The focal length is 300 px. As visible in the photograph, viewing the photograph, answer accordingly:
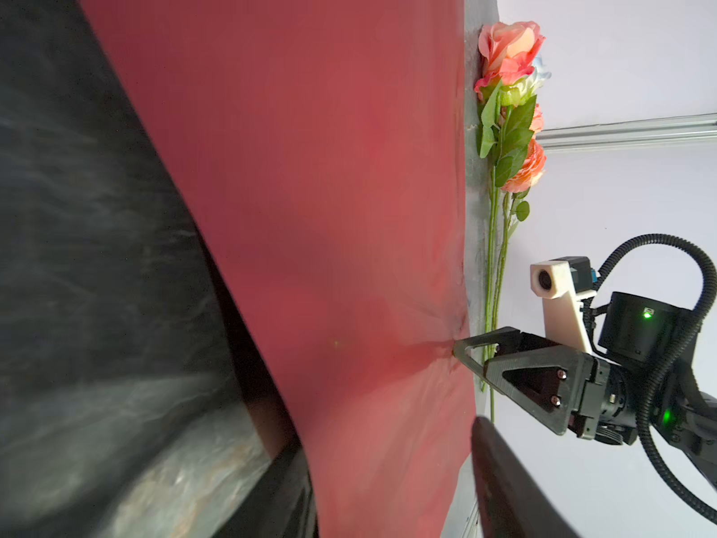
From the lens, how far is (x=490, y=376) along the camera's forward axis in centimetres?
24.4

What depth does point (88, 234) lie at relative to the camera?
7.4 cm

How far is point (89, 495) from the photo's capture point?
0.078 meters

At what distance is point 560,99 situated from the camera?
54.5 cm

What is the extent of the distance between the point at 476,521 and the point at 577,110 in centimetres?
74.2

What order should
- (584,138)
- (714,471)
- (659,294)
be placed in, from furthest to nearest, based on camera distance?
(584,138)
(659,294)
(714,471)

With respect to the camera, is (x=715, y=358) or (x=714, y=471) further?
(x=715, y=358)

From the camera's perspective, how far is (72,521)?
0.250ft

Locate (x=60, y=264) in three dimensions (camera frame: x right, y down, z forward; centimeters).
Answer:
(-6.2, -0.1, 7.1)

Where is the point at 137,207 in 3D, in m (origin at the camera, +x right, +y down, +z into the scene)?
(-0.053, -0.014, 0.080)

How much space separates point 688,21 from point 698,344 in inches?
19.38

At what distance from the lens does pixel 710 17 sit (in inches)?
13.72

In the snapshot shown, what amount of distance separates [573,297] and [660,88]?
1.703 feet

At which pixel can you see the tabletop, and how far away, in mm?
(71,279), 72 mm

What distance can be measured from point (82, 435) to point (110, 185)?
0.176ft

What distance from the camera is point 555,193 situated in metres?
0.634

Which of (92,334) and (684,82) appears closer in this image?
(92,334)

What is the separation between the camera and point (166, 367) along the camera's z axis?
0.291 ft
